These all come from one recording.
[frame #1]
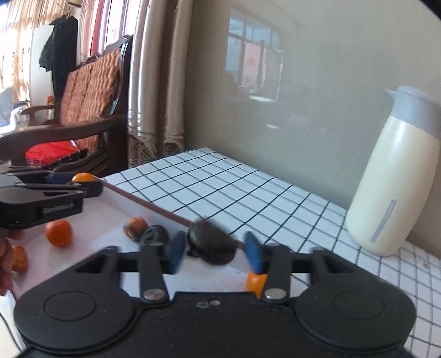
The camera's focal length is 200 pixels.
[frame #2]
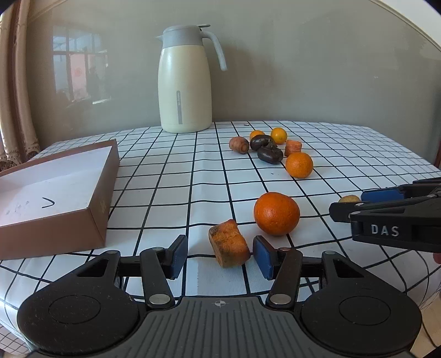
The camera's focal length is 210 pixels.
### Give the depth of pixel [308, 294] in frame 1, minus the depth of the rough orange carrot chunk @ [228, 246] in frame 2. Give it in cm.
-8.8 cm

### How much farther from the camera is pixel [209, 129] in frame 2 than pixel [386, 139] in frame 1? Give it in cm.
28.1 cm

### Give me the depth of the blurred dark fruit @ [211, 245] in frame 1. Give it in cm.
12.4 cm

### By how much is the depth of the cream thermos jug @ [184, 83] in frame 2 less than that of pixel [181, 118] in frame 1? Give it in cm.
18.9 cm

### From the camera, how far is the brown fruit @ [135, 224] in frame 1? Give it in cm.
25.0 cm

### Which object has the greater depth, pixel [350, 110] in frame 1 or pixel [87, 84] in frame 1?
pixel [87, 84] in frame 1

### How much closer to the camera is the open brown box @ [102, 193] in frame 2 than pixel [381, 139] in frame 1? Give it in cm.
4.2 cm

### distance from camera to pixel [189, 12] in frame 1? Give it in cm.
42.9 cm

